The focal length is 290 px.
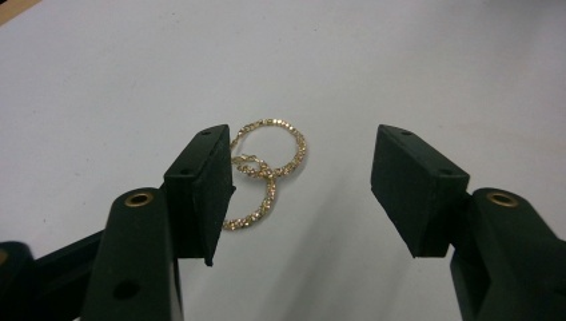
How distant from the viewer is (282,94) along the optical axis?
193mm

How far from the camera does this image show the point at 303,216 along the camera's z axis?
0.149 meters

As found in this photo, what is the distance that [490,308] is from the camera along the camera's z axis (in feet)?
0.189

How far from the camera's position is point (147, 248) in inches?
2.32

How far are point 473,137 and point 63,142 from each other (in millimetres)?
258

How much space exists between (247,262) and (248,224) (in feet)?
0.063

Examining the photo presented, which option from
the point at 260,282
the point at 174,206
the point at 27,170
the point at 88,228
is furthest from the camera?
the point at 27,170

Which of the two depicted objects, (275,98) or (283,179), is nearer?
(283,179)

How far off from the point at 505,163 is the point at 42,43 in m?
0.367

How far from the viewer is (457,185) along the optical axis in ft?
0.242

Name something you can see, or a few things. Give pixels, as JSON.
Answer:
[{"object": "hoops", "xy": [270, 161]}]

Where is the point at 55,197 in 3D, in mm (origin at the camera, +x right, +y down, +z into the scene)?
(-137, 23, 174)

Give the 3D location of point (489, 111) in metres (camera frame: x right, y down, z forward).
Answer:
(0.121, -0.028, 0.167)

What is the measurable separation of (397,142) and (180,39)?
0.685 feet

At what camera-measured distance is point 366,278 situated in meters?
0.131

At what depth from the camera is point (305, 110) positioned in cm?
18.4

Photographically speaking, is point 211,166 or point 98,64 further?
point 98,64

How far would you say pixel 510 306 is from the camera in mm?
52
